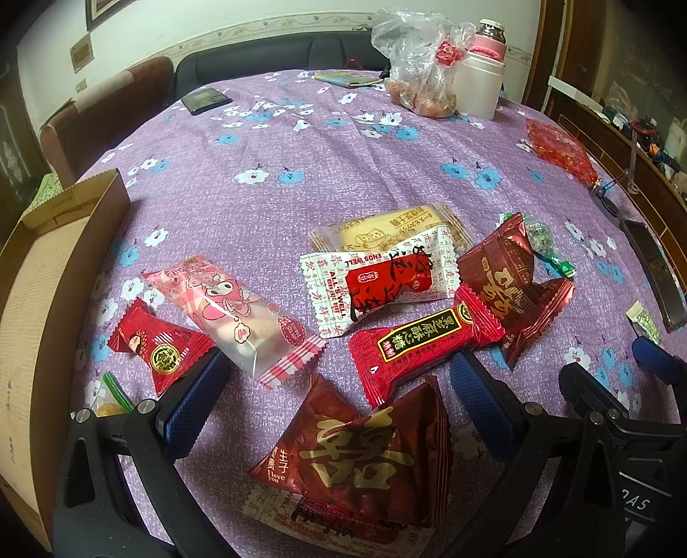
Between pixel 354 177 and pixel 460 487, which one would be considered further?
pixel 354 177

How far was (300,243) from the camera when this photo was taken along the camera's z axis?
155 millimetres

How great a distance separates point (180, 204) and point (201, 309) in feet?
0.41

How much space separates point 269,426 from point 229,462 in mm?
26

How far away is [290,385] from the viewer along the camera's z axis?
10.8 centimetres

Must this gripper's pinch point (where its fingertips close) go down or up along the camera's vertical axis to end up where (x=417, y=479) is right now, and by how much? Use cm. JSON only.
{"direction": "down", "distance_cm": 2.2}

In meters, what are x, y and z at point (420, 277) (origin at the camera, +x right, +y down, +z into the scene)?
(0.037, -0.001, 0.119)

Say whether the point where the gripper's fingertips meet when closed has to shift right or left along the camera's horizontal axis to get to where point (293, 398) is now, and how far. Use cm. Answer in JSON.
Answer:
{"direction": "left", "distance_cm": 2.0}

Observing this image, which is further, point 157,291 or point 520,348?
point 157,291

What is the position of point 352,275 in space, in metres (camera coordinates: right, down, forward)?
(0.005, -0.002, 0.114)

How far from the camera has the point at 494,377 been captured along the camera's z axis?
0.11 m

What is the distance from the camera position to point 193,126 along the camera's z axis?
28.7cm

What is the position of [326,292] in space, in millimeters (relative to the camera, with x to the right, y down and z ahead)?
(-6, 5, 117)

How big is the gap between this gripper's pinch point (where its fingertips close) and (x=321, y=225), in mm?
77

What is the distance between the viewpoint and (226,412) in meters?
0.10

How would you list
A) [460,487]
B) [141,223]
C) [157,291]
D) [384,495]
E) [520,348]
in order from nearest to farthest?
[384,495] → [460,487] → [520,348] → [157,291] → [141,223]

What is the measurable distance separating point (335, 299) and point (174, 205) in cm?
16.4

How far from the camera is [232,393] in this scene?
10.4 cm

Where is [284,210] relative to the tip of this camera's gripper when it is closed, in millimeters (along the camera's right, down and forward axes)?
(-37, -82, 42)

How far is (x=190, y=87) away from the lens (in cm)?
101.1

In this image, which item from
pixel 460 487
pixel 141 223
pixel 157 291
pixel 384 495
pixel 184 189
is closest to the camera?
pixel 384 495

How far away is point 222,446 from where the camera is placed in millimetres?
89

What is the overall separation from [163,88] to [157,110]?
169 millimetres

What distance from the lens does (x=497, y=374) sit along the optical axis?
0.353ft

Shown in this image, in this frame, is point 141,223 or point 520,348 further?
point 141,223

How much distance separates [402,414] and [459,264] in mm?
87

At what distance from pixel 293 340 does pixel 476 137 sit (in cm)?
30.9
